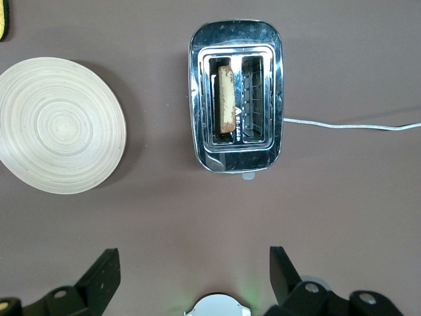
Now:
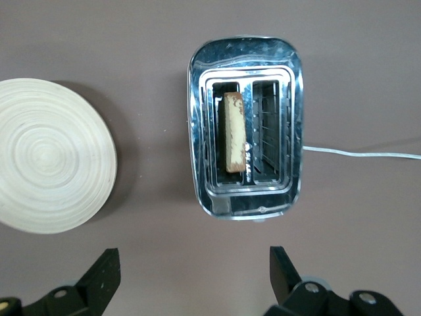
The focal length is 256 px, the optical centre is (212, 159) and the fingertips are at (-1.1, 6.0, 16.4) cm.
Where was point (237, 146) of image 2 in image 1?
[229, 108]
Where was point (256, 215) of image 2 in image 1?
[245, 169]
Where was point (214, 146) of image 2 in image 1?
[210, 112]
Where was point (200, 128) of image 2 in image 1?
[199, 96]
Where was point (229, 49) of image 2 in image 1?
[222, 30]
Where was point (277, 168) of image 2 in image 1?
[263, 132]
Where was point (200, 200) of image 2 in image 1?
[199, 157]
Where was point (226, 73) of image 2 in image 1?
[220, 50]
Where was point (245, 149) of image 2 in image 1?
[235, 111]
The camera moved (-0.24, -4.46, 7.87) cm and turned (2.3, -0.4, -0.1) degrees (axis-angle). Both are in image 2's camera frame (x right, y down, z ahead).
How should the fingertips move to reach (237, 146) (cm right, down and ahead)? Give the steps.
In image 1: (229, 108)
Lens distortion: small
Corrected for the turn = (229, 108) rotated by (-2.3, 0.4, 0.1) degrees = (231, 119)
Disparity in y = 119 - 146 = -27 px
Pixels from centre = 119 - 159 = -40 px
Depth = (focal length * move down - pixels from centre * move ahead) / disparity = (256 * (-4.46) - (-40) * 7.87) / (-27) = (-1141.76 - (-314.8)) / (-27) = -826.96 / (-27) = 30.6 cm
Right of the camera = (x - centre x) * depth / focal length = (237 - 212) * 30.6 / 256 = 3.0 cm
Down from the camera = (y - centre y) * depth / focal length = (146 - 159) * 30.6 / 256 = -1.6 cm
Offset = (right, down, depth) - fingertips = (3.0, -1.6, 30.6) - (-1.1, 6.0, 16.4) = (4.1, -7.6, 14.2) cm
If I closed now, would that point be between the fingertips? no
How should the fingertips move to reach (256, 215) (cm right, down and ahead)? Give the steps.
In image 1: (245, 169)
Lens distortion: small
Corrected for the turn = (245, 169) rotated by (-2.3, 0.4, 0.1) degrees = (247, 179)
Disparity in y = 179 - 215 = -36 px
Pixels from centre = 179 - 159 = 20 px
Depth = (focal length * move down - pixels from centre * move ahead) / disparity = (256 * (-4.46) - 20 * 7.87) / (-36) = (-1141.76 - 157.4) / (-36) = -1299.16 / (-36) = 36.1 cm
Right of the camera ≈ 6.4 cm
Down from the camera ≈ 8.0 cm
Offset = (right, down, depth) - fingertips = (6.4, 8.0, 36.1) - (-1.1, 6.0, 16.4) = (7.5, 2.0, 19.7) cm
If I closed now, would that point be between the fingertips? no
